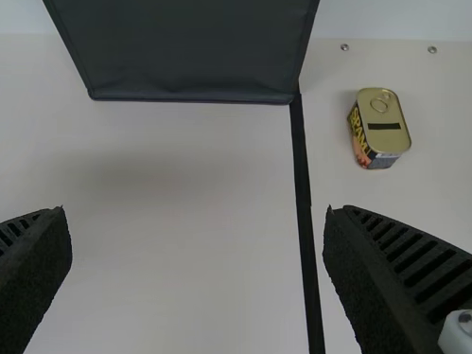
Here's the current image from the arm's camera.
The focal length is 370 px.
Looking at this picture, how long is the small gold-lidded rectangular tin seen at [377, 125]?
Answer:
10.7 cm
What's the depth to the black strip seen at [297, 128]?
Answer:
51.5 cm
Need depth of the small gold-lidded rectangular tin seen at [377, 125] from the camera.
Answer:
46.5 cm
